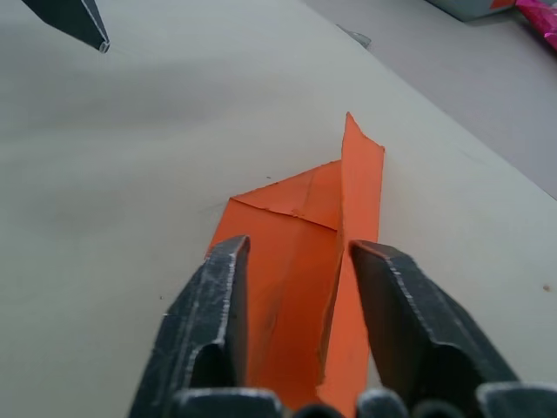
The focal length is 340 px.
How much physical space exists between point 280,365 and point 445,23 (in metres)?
0.40

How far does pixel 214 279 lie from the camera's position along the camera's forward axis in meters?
0.07

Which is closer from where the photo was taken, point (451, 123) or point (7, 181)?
point (7, 181)

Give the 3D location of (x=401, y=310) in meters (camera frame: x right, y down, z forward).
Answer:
(0.025, 0.021, 0.069)

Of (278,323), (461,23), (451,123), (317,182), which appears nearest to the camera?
(278,323)

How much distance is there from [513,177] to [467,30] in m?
0.22

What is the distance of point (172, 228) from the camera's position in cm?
15.8

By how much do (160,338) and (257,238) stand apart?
92mm

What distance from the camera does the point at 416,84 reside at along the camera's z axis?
277mm

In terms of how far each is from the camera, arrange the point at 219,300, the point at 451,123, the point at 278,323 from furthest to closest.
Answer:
the point at 451,123 > the point at 278,323 > the point at 219,300

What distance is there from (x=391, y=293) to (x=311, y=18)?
31.9 cm

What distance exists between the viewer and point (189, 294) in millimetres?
69

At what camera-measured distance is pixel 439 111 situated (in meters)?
0.26

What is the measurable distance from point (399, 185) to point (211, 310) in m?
0.16

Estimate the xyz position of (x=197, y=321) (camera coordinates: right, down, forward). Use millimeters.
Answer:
(-15, 21, 63)

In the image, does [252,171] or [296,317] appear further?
[252,171]

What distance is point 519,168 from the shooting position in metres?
0.23

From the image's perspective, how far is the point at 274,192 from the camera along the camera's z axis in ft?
0.58

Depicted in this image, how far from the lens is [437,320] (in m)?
0.06

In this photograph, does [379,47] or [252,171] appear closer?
[252,171]

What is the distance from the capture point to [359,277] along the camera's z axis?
0.10m

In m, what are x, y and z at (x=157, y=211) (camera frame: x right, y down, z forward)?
(-0.058, 0.002, 0.162)

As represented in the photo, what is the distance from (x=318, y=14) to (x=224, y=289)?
1.115ft
